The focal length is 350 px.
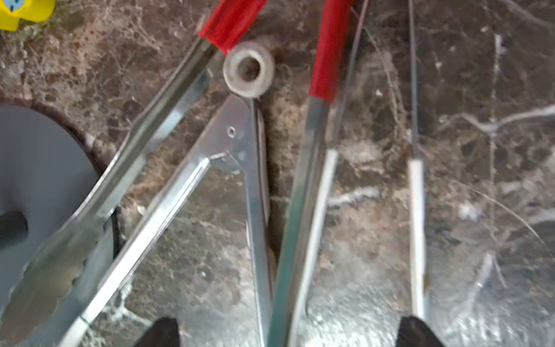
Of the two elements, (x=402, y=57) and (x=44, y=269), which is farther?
(x=44, y=269)

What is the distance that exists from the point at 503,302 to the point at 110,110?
0.219 metres

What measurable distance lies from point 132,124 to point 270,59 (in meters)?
0.090

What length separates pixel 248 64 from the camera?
6.46 inches

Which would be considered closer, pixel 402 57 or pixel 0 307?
pixel 402 57

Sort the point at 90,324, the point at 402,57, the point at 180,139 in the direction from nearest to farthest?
the point at 402,57, the point at 180,139, the point at 90,324

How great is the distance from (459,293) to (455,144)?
0.064 meters

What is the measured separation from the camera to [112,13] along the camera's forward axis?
0.188 m

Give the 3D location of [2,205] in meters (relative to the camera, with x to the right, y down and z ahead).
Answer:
(-0.173, 0.018, 0.229)

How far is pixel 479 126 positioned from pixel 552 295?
0.075 metres

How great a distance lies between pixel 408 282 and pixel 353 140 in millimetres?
68

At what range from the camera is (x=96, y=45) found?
0.638 feet

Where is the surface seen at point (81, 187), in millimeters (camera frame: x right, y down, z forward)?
(-114, 7, 209)

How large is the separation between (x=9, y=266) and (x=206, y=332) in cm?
13.6

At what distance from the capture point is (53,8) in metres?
0.197

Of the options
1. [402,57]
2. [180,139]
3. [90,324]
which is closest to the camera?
[402,57]

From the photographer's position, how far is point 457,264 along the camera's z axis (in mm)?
164

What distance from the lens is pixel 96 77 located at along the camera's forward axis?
19.8 centimetres

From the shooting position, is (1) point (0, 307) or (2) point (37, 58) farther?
(1) point (0, 307)

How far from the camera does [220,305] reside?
7.96 inches

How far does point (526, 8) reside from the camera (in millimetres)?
138

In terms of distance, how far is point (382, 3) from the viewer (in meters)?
0.151

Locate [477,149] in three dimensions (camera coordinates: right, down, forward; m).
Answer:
(0.089, -0.010, 0.153)
